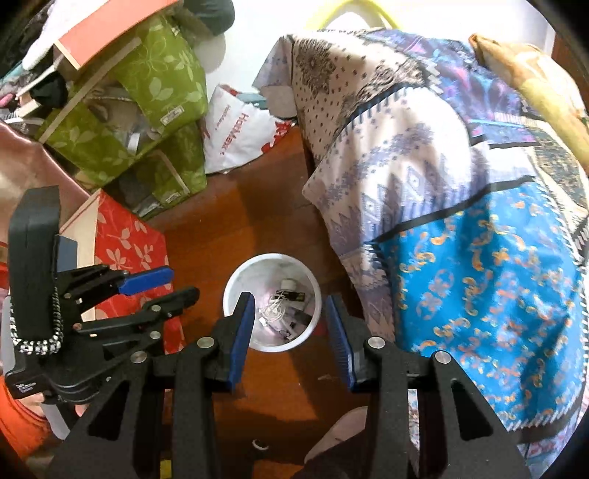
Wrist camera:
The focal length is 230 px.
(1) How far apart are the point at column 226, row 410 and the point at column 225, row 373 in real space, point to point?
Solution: About 629mm, straight-line.
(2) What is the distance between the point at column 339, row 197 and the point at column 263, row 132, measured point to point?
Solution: Just about 612mm.
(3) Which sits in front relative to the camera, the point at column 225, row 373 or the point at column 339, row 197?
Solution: The point at column 225, row 373 is closer.
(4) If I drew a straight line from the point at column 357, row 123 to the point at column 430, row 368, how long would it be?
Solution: Looks like 191mm.
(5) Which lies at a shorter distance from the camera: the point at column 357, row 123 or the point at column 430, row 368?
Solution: The closer one is the point at column 430, row 368.
